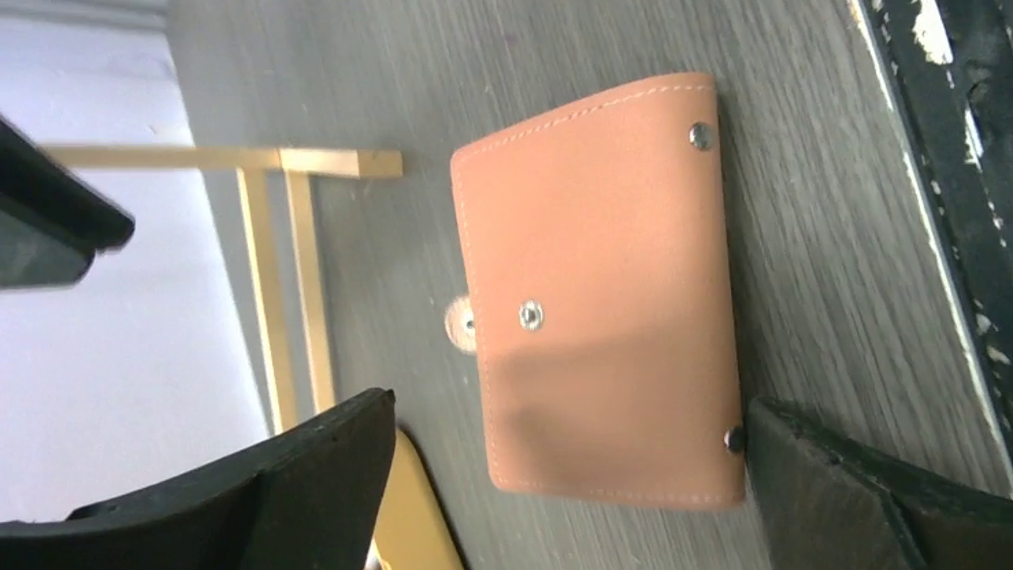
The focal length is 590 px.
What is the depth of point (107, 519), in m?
0.068
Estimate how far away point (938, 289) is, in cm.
12.3
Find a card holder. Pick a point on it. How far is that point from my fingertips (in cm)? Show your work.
Where the fingertips would meet: at (568, 404), depth ≈ 14.9 cm
Card holder: at (589, 199), depth ≈ 15.4 cm
Ahead = object depth − fingertip depth = 15.4 − 14.9 = 0.5 cm
Right of the fingertips ≈ 0.5 cm
Down from the fingertips ≈ -5.2 cm
Straight-line distance = √(ahead² + right² + down²) = √(0.5² + 0.5² + (-5.2)²) = 5.2 cm
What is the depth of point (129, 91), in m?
0.684
